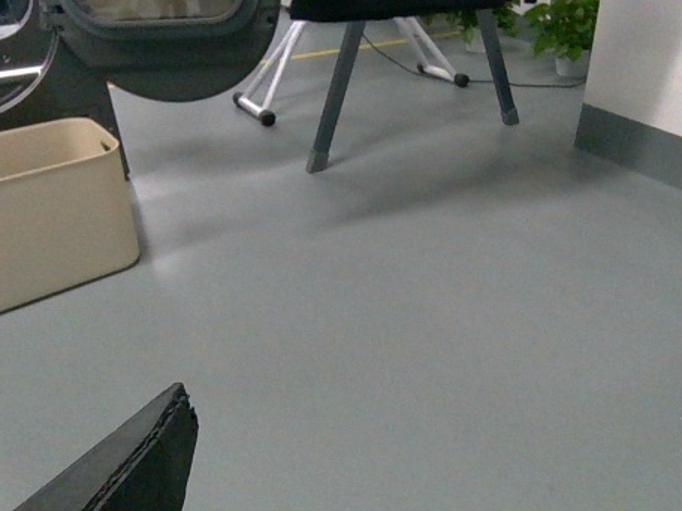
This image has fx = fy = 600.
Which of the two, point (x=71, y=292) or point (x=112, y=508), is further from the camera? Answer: point (x=71, y=292)
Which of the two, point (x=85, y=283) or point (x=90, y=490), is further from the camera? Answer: point (x=85, y=283)
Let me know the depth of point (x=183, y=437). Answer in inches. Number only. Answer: 3.8
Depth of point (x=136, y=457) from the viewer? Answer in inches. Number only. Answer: 3.2
